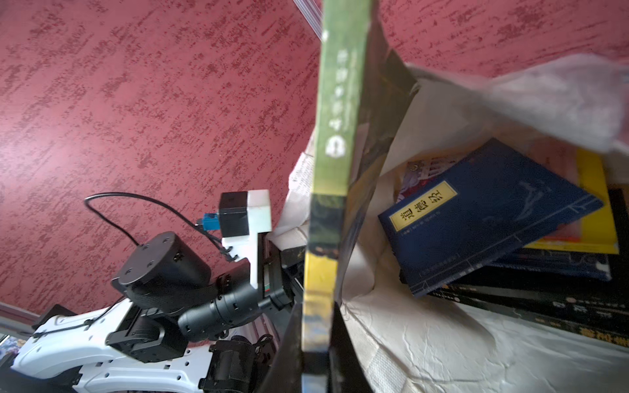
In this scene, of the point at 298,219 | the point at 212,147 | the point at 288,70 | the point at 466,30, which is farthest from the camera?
the point at 288,70

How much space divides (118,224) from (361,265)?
1.994ft

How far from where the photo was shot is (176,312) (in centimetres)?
23.0

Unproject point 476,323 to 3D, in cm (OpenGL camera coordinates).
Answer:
(21.4, -15.8, -28.4)

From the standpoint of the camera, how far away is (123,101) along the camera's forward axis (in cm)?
51.7

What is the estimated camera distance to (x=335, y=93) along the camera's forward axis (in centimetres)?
4.3

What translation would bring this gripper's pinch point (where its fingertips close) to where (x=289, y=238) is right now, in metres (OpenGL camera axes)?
(-0.024, 0.005, -0.141)

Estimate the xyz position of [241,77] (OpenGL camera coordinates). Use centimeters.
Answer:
(-19.6, 30.5, -62.3)

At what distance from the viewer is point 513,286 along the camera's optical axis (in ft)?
0.79

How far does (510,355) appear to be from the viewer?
24.9 cm

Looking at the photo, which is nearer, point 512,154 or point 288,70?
point 512,154

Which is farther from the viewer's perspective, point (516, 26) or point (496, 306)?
point (516, 26)

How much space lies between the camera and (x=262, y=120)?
66.5cm

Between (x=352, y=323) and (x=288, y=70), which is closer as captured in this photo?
(x=352, y=323)

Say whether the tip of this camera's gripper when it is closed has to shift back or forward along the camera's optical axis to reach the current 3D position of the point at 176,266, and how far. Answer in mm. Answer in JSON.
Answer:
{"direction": "forward", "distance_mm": 117}

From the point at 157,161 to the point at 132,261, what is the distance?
431 millimetres

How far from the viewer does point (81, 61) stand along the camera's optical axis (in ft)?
1.56

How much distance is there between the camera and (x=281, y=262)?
0.23 meters

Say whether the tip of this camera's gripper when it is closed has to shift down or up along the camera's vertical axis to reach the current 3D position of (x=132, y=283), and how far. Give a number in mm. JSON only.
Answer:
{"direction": "down", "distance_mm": 25}

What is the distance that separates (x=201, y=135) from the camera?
0.60m

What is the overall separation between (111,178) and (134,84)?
21.6cm

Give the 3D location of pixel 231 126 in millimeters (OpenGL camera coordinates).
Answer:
(-226, 176, -630)

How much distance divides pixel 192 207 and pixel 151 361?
1.352ft

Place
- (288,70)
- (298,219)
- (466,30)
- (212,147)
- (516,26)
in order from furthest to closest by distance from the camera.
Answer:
(288,70) → (212,147) → (466,30) → (516,26) → (298,219)

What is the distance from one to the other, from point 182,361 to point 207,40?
0.67 metres

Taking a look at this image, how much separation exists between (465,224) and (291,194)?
0.22 meters

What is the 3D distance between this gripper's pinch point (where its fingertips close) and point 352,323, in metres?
0.20
